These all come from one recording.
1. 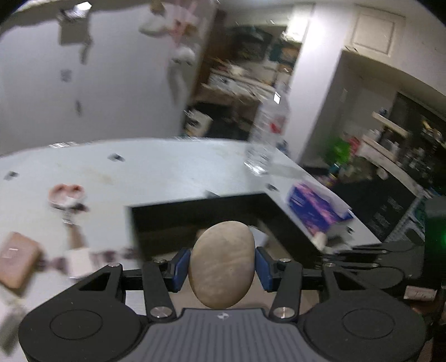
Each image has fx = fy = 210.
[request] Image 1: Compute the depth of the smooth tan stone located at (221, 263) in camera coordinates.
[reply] 123 mm
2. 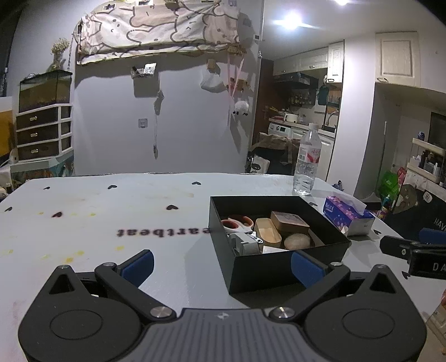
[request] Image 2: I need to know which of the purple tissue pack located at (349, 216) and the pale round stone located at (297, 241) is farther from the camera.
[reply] the purple tissue pack
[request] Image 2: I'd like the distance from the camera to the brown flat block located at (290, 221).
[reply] 372 mm
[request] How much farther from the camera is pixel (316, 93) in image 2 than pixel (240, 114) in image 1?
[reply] 1435 mm
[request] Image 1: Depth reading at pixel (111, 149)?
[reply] 428 mm
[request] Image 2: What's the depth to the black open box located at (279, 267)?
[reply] 262 mm
